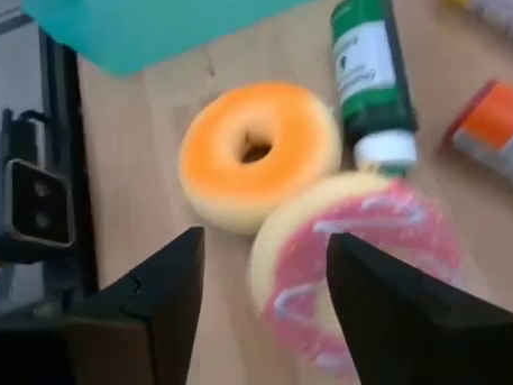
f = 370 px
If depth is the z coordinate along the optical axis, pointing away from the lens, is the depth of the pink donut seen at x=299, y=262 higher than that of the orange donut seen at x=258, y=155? no
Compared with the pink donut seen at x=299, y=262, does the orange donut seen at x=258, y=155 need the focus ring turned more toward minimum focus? no
